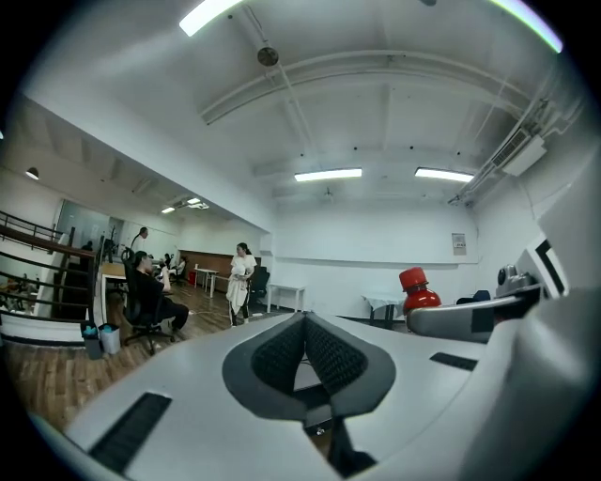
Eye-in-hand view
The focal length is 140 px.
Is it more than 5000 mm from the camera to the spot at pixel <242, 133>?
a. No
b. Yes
a
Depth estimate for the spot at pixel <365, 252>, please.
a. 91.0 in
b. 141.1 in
b
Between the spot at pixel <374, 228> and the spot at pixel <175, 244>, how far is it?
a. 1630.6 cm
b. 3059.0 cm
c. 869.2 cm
c
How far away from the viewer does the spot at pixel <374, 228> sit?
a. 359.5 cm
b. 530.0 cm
a
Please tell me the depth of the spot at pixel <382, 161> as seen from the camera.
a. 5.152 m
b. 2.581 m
b
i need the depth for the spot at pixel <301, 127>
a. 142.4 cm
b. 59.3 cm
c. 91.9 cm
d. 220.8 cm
d
